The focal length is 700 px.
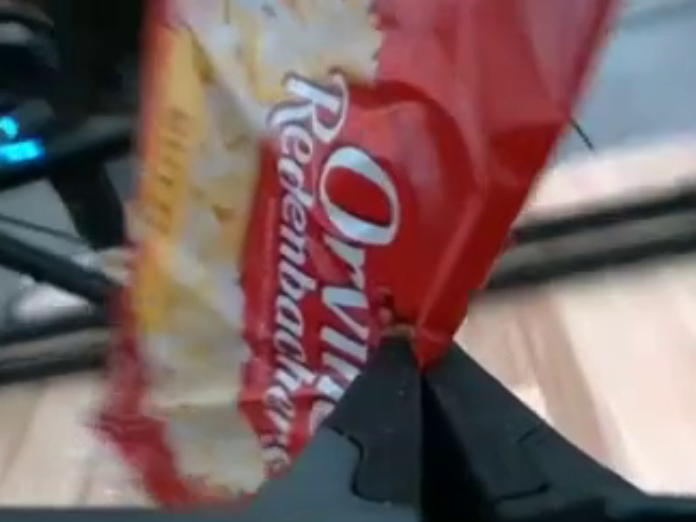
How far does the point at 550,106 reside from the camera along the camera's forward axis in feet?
0.310

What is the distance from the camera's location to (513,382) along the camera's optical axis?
54.4 cm

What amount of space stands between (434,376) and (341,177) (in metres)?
0.038

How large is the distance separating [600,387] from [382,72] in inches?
18.56

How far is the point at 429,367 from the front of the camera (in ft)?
0.312

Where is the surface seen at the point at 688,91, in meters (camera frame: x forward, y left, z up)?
(2.378, -1.158, 0.576)

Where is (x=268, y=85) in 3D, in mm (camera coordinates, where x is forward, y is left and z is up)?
(122, 14, 31)

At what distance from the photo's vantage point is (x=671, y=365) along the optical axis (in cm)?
52.7

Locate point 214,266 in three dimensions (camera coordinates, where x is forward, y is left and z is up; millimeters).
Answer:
(137, 26, -1)

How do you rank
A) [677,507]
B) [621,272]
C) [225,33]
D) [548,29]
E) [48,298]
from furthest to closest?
[48,298] > [621,272] > [225,33] > [548,29] > [677,507]

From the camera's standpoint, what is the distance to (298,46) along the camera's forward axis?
117 millimetres

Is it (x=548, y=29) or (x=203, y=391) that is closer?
(x=548, y=29)

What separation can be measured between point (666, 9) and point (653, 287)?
8.966 ft

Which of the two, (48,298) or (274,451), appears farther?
(48,298)

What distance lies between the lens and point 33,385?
660 millimetres

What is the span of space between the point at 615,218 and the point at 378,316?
0.596 metres

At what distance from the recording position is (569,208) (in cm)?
67.8

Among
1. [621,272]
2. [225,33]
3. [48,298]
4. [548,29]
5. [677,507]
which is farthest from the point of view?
[48,298]

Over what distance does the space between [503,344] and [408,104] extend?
49.6 cm

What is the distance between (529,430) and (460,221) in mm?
36

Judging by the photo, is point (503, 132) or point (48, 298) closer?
point (503, 132)

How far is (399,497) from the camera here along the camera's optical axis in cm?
6.0

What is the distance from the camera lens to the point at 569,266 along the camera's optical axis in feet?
2.034
